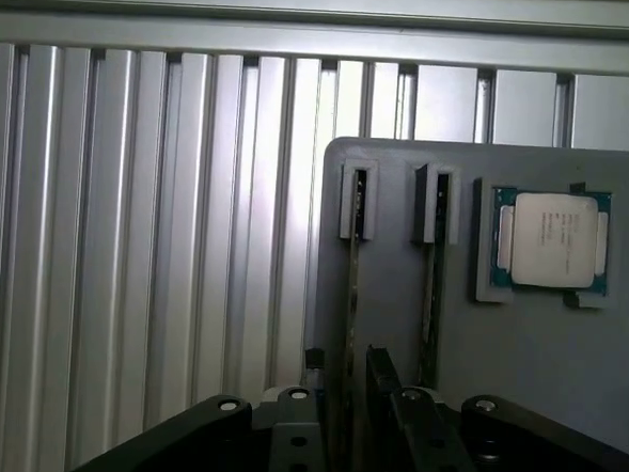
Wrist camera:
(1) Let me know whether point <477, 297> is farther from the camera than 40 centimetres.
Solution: no
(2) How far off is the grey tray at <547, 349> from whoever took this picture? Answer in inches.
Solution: 8.0 inches
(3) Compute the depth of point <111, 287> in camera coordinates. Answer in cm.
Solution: 21.4 centimetres
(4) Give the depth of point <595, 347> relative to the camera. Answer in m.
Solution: 0.202 metres
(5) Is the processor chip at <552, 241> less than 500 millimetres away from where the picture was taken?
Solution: yes
